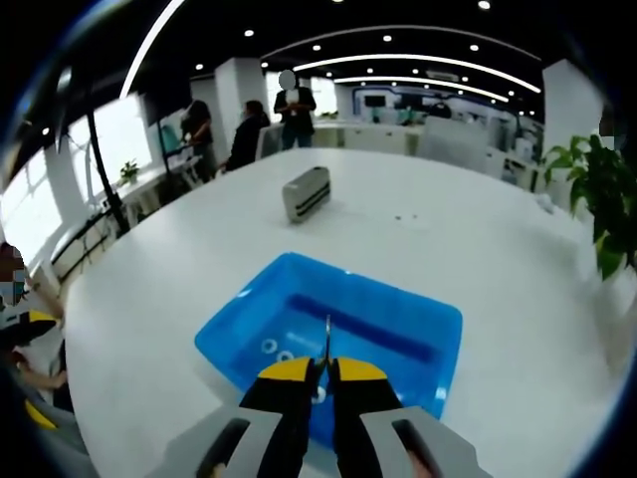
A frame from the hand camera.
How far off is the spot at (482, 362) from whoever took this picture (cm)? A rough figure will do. About 14 cm
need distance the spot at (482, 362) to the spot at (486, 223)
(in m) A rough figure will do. About 0.30 m
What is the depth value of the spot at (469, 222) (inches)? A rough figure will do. About 13 in
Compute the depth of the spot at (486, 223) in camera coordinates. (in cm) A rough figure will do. About 32 cm
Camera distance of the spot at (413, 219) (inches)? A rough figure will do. About 14 in
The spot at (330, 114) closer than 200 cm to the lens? No
